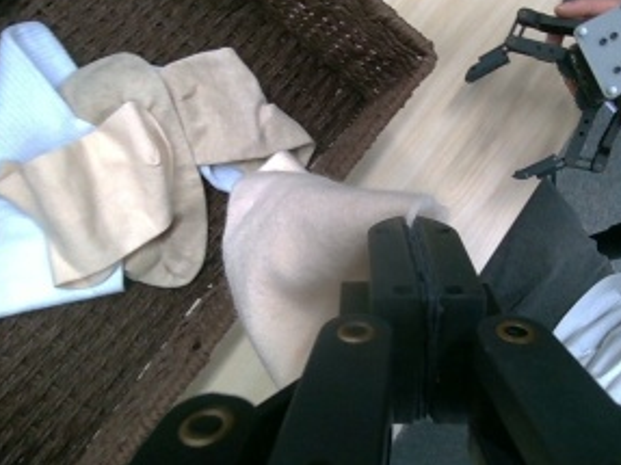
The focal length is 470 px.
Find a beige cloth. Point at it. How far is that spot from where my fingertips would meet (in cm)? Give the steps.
Where the fingertips would meet: at (403, 258), depth ≈ 11.4 cm
Beige cloth: at (113, 208), depth ≈ 31.1 cm
Ahead = object depth - fingertip depth = 31.1 - 11.4 = 19.7 cm
Right of the fingertips ≈ -17.6 cm
Down from the fingertips ≈ -2.0 cm
Distance = √(ahead² + right² + down²) = √(19.7² + (-17.6)² + (-2.0)²) = 26.5 cm
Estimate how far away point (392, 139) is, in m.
0.422
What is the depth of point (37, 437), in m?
0.310
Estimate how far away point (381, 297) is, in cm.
8.0
